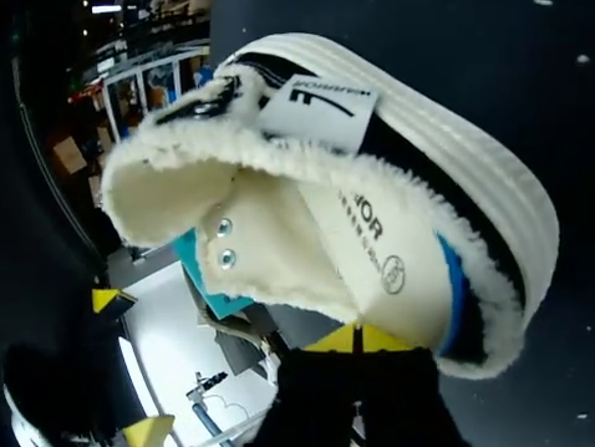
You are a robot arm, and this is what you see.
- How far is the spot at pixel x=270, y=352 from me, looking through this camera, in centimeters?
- 134.3 centimeters
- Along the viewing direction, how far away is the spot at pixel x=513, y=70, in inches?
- 2.1 inches
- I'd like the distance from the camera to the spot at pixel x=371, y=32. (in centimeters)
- 9.9 centimeters
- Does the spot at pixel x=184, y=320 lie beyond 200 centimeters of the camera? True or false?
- true
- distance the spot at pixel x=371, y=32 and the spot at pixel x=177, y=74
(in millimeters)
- 2609 millimeters
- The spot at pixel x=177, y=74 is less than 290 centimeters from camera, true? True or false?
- true
